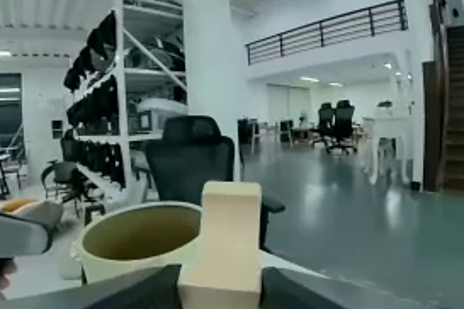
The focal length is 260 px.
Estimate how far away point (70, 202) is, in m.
3.089
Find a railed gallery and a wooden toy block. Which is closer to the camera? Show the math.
Railed gallery: pixel (325, 31), depth ≈ 577.2 cm
Wooden toy block: pixel (230, 247), depth ≈ 11.0 cm
Compare the depths: 11.0 < 577.2
Closer to the camera: wooden toy block
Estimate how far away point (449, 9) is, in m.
3.974
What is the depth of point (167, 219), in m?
0.396
